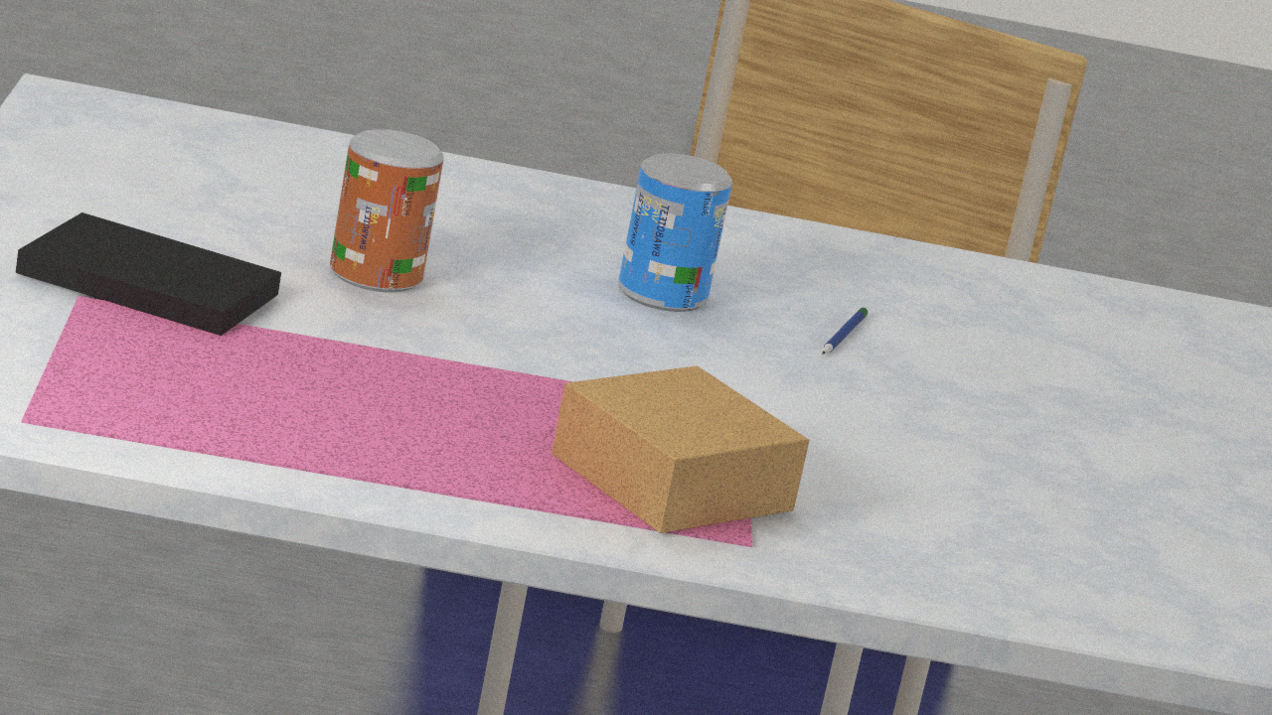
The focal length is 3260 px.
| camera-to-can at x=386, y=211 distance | 2.50 metres |
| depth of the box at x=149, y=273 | 2.42 metres |
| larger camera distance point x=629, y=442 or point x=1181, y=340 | point x=1181, y=340 |
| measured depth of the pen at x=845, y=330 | 2.62 metres |
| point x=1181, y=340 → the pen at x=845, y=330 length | 0.33 metres |
